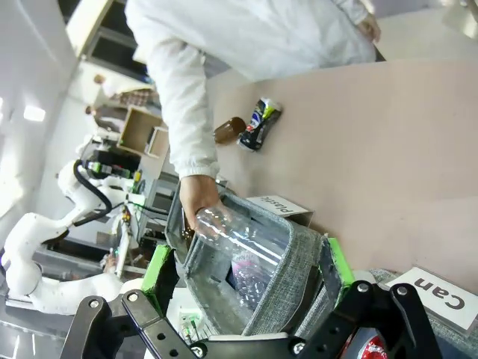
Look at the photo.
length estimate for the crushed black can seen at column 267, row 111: 13.2 cm
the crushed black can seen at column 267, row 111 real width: 4.9 cm
